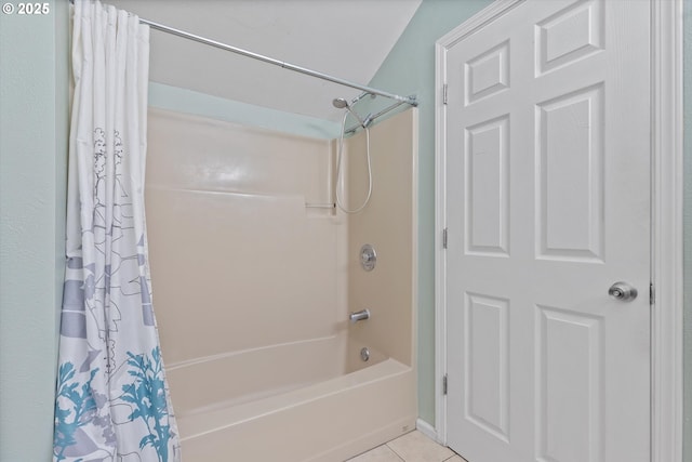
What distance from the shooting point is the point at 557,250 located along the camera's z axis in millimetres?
1050

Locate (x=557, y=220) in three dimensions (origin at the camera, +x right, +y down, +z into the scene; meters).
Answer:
(0.74, -0.04, 1.04)

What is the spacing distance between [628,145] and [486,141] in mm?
469

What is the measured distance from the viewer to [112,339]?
90cm

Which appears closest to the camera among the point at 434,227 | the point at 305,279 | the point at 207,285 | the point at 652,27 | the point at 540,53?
the point at 652,27

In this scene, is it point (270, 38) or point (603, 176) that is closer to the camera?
point (603, 176)

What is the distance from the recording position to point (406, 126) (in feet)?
5.31

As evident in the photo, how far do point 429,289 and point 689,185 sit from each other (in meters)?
0.96

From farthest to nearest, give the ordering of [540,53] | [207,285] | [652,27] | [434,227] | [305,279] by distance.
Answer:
[305,279]
[207,285]
[434,227]
[540,53]
[652,27]

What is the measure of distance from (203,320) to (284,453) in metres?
0.90

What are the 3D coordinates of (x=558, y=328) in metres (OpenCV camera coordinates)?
(0.74, 0.34, 1.04)

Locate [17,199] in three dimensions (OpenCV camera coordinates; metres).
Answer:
(-0.80, -0.08, 0.73)

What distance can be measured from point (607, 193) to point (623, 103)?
0.27 m

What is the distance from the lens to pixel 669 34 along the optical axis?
2.67 feet

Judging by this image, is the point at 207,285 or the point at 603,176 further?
the point at 207,285

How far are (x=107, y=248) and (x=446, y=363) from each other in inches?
56.2

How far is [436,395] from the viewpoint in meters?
1.46

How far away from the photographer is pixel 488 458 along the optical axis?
1.26 meters

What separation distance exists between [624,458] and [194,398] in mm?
1871

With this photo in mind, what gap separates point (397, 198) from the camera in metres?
1.69

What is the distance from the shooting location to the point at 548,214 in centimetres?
107

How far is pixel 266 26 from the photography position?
5.28 ft

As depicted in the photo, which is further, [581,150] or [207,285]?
[207,285]
